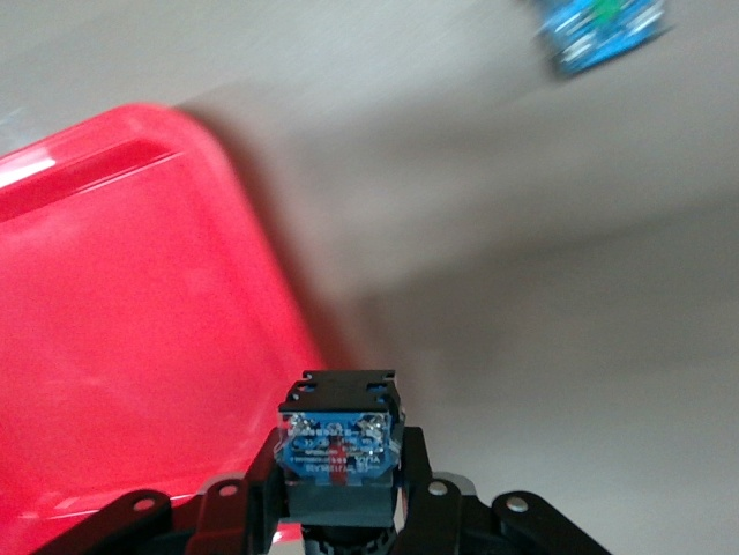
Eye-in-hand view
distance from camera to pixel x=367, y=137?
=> 20.4 centimeters
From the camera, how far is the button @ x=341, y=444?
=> 13.0 centimeters
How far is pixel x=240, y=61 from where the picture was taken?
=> 19.7 centimeters
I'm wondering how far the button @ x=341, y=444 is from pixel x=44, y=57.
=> 22.4 centimeters
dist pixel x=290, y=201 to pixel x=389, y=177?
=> 5.1 centimeters
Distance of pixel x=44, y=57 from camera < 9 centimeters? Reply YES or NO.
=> NO
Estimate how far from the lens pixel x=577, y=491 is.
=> 27.6 centimeters
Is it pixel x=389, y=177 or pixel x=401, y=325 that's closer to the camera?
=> pixel x=389, y=177
